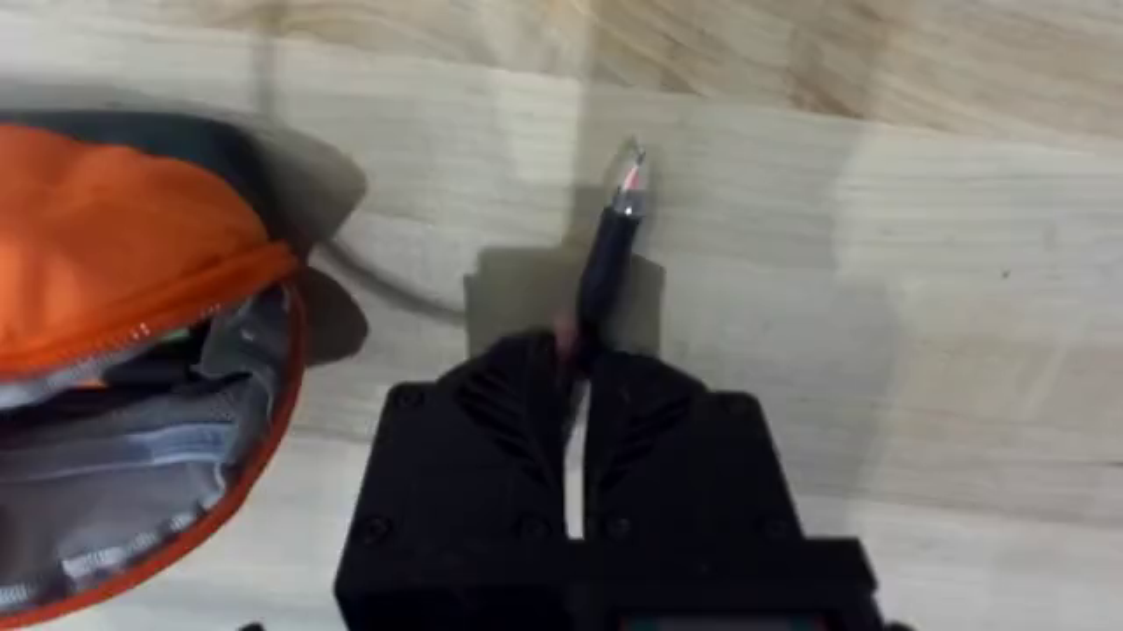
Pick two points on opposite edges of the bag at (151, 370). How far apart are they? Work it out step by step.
Physical span ≈ 11.4 cm
Edges: (151, 114), (151, 575)
Apparent span = 575 - 114 = 461 px
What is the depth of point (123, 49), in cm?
16.4
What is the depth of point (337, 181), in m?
0.181
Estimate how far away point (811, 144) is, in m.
0.173
